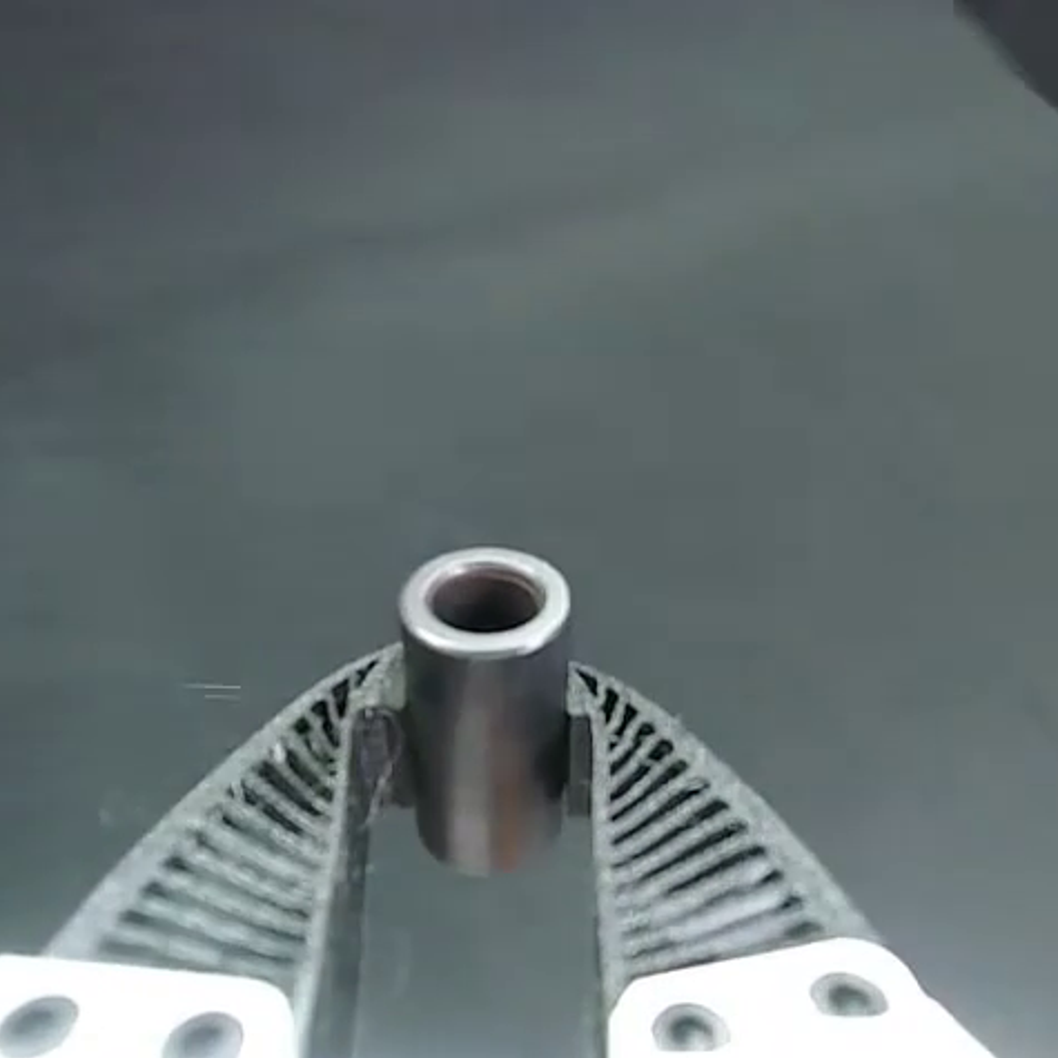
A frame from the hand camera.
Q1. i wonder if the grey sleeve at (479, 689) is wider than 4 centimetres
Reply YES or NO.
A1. NO

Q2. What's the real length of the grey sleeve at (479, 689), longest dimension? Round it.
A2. Maybe 4 centimetres.

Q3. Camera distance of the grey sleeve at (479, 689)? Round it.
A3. I'd estimate 11 centimetres.

